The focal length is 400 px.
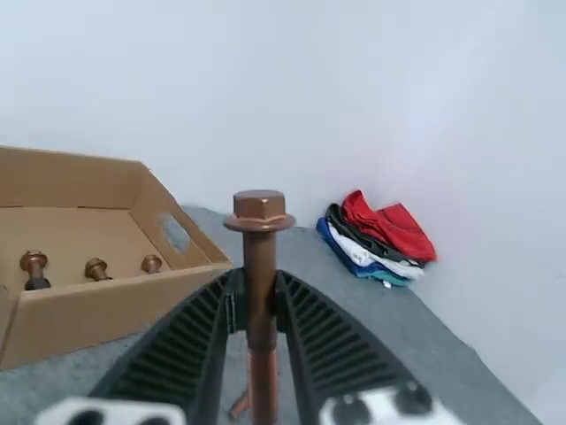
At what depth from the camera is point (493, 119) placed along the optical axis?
676 millimetres

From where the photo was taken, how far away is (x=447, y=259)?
71.7 cm

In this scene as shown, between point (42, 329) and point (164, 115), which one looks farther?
point (164, 115)

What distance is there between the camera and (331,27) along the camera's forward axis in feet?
1.794

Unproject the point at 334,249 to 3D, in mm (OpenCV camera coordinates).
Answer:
(96, 67, 725)

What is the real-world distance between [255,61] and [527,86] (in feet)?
1.455

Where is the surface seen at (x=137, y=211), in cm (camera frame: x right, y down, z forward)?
(-17.4, -0.2, 48.2)

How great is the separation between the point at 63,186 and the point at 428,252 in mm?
587

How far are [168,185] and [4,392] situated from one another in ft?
1.125

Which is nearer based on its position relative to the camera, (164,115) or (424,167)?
(164,115)

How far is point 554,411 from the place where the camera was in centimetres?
57.5

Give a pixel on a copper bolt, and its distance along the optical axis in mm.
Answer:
(258,240), 120 mm

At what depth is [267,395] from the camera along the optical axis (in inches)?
5.05

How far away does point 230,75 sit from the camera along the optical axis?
1.683 feet

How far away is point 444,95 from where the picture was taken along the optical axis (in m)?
0.733

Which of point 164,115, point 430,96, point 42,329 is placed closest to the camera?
point 42,329

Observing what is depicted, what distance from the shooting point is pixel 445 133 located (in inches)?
29.13

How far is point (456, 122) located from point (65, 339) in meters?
0.690
